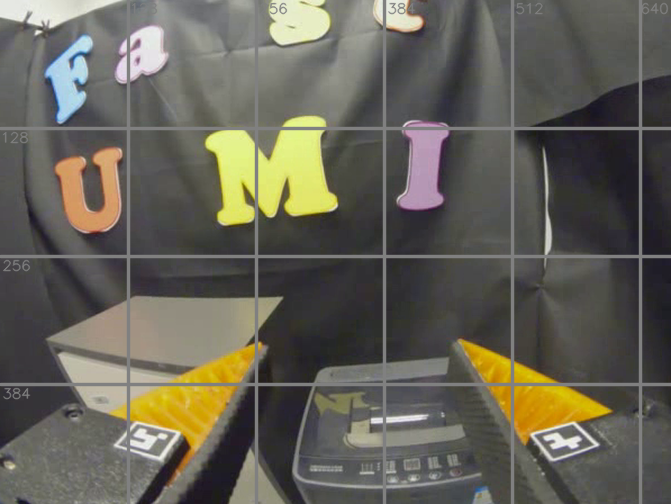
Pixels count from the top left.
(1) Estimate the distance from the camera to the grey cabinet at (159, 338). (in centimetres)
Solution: 52.6 cm.
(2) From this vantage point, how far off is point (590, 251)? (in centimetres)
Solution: 75.1 cm.
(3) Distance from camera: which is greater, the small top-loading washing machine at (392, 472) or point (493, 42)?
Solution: Point (493, 42).
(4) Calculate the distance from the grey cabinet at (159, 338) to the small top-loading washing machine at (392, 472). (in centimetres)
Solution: 43.4 cm.
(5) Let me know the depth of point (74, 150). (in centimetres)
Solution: 97.5 cm.
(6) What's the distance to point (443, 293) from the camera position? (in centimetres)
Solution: 109.0 cm.
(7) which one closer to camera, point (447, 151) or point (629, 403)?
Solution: Point (629, 403).
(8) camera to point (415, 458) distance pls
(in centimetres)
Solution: 48.1 cm.
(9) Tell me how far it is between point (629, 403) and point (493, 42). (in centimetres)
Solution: 125.7 cm.
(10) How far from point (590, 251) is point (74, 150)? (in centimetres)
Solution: 163.4 cm.
